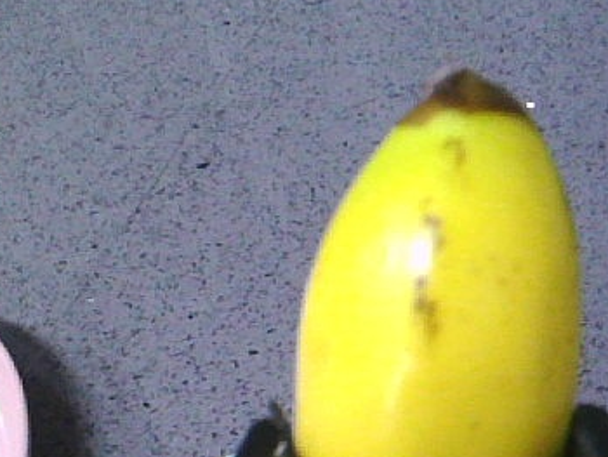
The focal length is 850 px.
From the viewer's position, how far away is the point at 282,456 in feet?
0.326

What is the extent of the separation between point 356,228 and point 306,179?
0.318 meters

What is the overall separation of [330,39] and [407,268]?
400 mm

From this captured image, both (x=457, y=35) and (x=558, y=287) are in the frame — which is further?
(x=457, y=35)

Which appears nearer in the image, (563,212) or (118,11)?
(563,212)

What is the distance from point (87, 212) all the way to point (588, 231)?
0.237 m

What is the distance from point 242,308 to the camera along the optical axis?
1.220 ft

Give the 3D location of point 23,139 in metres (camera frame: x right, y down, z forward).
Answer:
(-0.147, -0.047, 0.474)

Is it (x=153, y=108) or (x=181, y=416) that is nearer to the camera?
(x=181, y=416)

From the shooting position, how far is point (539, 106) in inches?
16.03

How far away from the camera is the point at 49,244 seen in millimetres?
421

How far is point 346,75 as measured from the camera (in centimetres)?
45.0

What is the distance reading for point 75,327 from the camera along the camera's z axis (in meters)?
0.385

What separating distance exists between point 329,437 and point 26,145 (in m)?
0.411

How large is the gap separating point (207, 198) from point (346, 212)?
32.4 centimetres

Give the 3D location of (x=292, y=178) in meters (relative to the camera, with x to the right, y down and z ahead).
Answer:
(-0.005, -0.024, 0.413)

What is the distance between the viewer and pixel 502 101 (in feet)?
0.318

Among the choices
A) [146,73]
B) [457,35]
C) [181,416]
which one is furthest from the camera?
[146,73]

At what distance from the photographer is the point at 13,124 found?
1.588ft

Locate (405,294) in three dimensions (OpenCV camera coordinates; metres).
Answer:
(0.010, 0.007, 0.087)

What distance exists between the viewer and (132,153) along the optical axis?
0.448 metres

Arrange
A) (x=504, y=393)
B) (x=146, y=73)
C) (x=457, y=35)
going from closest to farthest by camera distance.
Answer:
(x=504, y=393) < (x=457, y=35) < (x=146, y=73)
